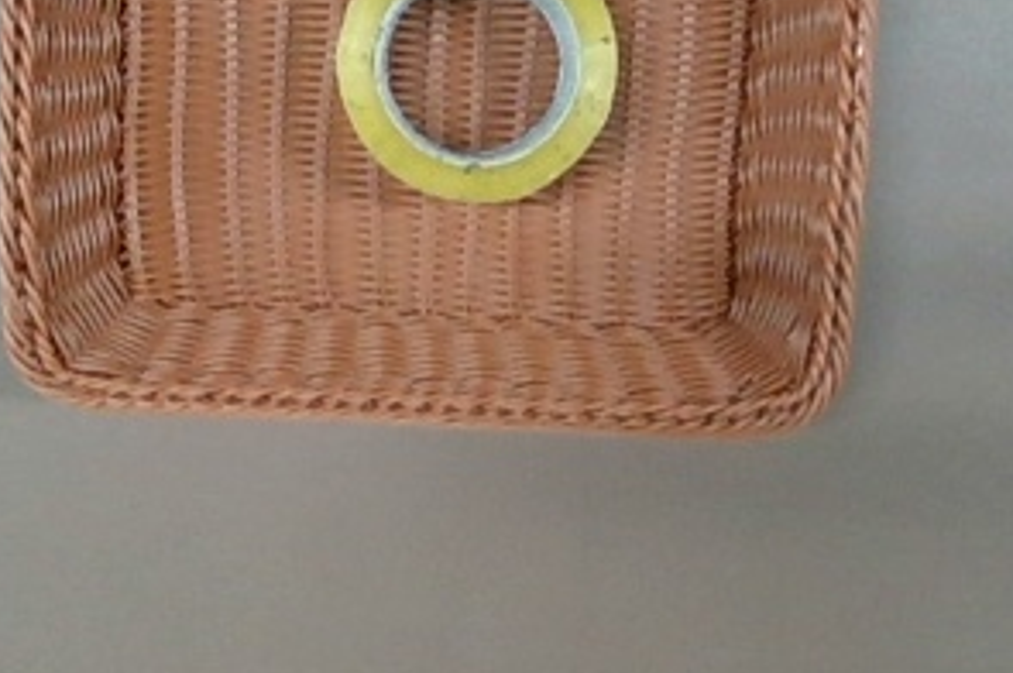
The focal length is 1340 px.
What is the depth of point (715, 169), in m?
0.597
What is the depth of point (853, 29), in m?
0.534
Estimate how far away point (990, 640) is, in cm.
63.1
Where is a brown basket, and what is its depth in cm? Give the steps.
Location: (207, 245)
Edges: (1, 90), (866, 133)
Size in pixels = √((866 - 1)² + (133 - 90)²) = 866 px
Real size ≈ 34.8 cm
Distance from the camera = focal length × real size / size in pixels = 1340 × 34.8 / 866 = 53.8 cm
